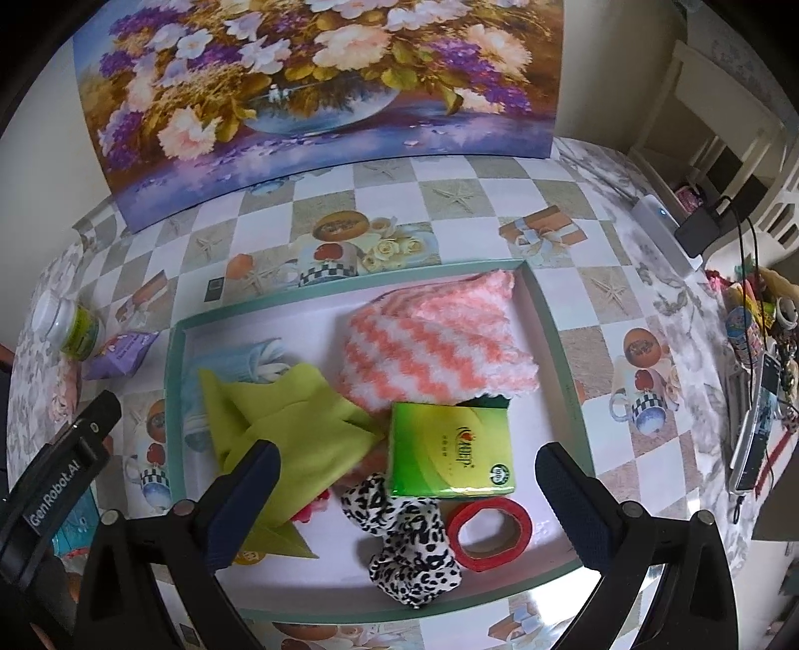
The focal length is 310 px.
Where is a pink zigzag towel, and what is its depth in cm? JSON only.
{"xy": [431, 344], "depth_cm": 15.6}
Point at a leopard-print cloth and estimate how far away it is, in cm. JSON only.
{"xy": [414, 567], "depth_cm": 14.0}
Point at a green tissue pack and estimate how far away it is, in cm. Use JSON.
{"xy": [445, 452], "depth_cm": 14.1}
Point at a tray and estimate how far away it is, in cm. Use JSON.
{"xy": [331, 587], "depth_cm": 16.4}
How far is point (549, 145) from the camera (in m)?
0.294
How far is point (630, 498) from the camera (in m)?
0.181
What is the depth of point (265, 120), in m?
0.235
